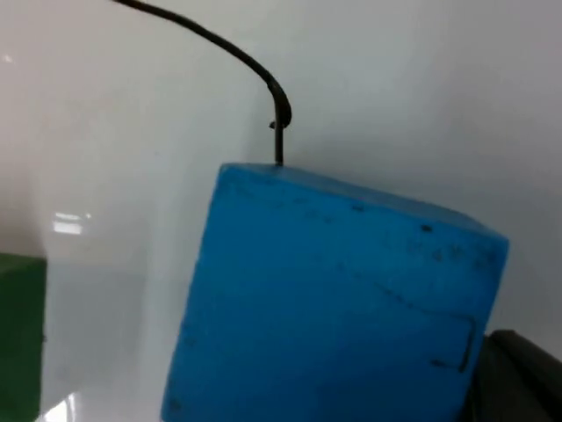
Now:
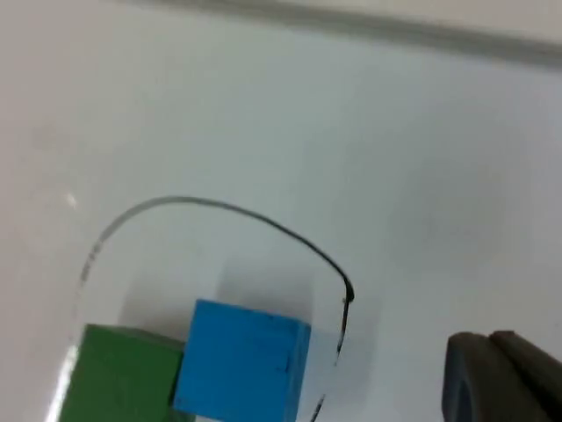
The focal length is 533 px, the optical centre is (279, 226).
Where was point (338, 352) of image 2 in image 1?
hidden
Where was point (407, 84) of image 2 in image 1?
out of view
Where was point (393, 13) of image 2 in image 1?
out of view
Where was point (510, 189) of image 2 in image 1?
out of view
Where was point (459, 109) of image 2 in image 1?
out of view
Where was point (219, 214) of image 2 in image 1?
out of view
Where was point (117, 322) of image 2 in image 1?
out of view
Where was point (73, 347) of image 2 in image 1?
out of view
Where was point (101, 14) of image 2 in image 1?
out of view
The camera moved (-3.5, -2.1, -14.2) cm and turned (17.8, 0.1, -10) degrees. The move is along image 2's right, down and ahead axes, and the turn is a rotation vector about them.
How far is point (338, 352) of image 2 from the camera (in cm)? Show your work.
In image 1: hidden, so can't triangulate
Estimated depth: about 28.1 cm
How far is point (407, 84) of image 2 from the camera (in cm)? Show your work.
In image 1: out of view, so can't triangulate
Estimated depth: about 30.5 cm
